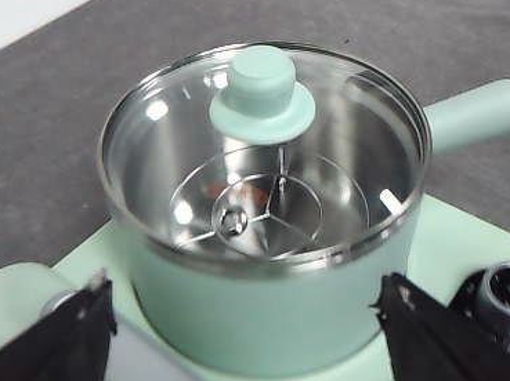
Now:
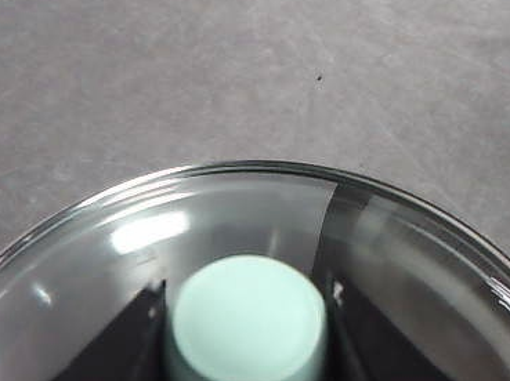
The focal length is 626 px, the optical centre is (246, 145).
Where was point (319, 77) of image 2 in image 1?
[347, 41]
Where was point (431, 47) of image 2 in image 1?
[435, 22]
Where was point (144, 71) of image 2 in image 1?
[219, 35]
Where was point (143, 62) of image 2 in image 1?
[219, 29]
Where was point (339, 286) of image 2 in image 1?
on the gripper
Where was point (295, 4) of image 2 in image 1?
out of view
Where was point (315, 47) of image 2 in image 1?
[346, 21]
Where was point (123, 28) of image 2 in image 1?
[205, 6]
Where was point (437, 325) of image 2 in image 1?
[365, 116]
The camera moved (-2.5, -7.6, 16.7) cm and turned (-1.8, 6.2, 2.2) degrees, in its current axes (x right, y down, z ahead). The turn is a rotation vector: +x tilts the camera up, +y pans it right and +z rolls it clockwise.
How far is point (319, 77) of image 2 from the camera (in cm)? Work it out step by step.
Match in image 1: (347, 41)
Lens distortion: small
Corrected for the turn = (347, 41) rotated by (1.8, -6.2, -2.2) degrees = (274, 19)
Shift in y = 19 - 77 = -58 px
Pixels from centre = 19 - 145 = -126 px
Depth = (focal length * move down - pixels from centre * move ahead) / shift = (626 * (-7.6) - (-126) * 16.7) / (-58) = (-4757.6 - (-2104.2)) / (-58) = -2653.4 / (-58) = 45.7 cm
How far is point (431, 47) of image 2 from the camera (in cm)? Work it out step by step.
Match in image 1: (435, 22)
Lens distortion: small
Corrected for the turn = (435, 22) rotated by (1.8, -6.2, -2.2) degrees = (359, -1)
Shift in x = 359 - 431 = -72 px
Pixels from centre = 359 - 246 = 113 px
Depth = (focal length * move right - pixels from centre * move ahead) / shift = (626 * (-2.5) - 113 * 16.7) / (-72) = (-1565 - 1887.1) / (-72) = -3452.1 / (-72) = 47.9 cm
